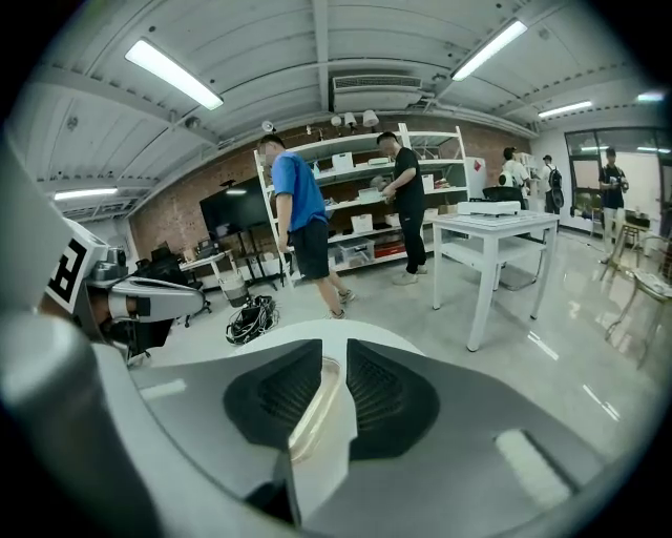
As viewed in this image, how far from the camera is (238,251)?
275.3 centimetres

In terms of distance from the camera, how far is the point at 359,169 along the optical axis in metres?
1.870

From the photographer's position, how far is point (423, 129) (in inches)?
86.44

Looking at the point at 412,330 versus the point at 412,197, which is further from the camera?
the point at 412,197

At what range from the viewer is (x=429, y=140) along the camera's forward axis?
1924 mm

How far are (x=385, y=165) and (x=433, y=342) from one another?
202.4 cm

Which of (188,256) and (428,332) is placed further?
(188,256)

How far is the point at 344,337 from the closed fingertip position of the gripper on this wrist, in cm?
26.8

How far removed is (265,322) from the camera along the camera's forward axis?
1486 millimetres

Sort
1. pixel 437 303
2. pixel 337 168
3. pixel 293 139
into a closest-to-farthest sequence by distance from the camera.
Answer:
pixel 437 303 → pixel 337 168 → pixel 293 139

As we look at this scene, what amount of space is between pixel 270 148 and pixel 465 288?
219.7 centimetres

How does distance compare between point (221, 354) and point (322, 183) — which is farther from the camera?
point (322, 183)

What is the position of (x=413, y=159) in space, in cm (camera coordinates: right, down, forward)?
(78.1, -103.5, 133.4)

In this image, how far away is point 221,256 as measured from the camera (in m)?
2.366

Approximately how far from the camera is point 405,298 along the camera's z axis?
1492 mm

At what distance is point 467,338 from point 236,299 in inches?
101.74

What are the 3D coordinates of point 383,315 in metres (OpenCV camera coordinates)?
(0.433, 0.470, 1.342)

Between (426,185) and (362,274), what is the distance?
5.177 ft

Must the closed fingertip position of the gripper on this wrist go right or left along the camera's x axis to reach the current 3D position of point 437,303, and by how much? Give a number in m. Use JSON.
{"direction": "right", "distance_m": 0.876}

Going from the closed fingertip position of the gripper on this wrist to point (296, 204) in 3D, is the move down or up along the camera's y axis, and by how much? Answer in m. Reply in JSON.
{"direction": "up", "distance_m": 0.441}

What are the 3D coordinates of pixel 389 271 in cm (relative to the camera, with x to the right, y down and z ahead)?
(75.5, 12.3, 215.6)

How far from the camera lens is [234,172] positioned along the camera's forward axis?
2.390 meters

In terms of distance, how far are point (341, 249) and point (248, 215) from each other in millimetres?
1502

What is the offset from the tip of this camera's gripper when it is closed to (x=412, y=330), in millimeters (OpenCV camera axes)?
(594, 462, 984)

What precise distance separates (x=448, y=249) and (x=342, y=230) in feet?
6.066

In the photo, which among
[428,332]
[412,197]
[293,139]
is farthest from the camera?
[293,139]

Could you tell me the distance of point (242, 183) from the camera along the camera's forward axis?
6.681 ft
